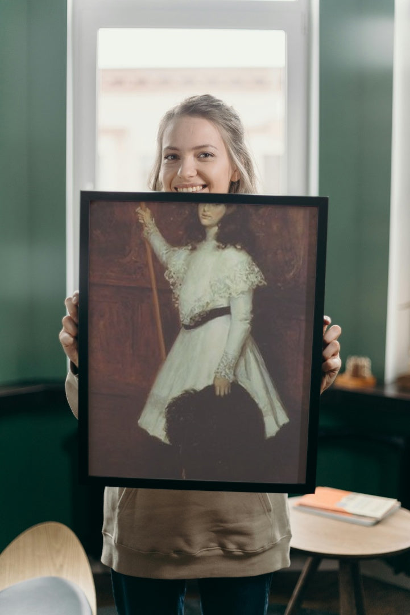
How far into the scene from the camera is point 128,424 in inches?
39.5

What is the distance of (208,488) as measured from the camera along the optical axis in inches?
38.9

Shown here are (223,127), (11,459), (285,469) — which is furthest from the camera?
(11,459)

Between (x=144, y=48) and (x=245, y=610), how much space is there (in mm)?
2297

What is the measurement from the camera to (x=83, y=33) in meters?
2.62

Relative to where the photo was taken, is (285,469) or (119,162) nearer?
(285,469)

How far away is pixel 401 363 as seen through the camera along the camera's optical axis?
2725 millimetres

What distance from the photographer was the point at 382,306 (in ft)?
8.71

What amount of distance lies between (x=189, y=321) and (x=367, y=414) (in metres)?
1.81

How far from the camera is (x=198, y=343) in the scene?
98cm

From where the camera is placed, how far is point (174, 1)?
2.61 metres

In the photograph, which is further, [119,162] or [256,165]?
[119,162]

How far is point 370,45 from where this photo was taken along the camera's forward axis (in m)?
2.60

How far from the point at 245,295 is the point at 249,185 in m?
0.33

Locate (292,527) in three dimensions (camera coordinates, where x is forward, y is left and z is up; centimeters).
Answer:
(185, -26, -66)

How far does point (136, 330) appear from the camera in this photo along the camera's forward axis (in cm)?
99

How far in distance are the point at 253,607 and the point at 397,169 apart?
2026 mm

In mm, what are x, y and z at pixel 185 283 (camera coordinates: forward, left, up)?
(981, 31, 38)

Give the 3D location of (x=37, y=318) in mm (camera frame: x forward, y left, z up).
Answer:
(2646, 715, -47)

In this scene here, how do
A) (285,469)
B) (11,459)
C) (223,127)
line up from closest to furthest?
(285,469)
(223,127)
(11,459)

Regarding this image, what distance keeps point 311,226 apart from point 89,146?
1910mm

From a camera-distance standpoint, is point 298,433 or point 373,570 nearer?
point 298,433

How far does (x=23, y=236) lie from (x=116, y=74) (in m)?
0.81
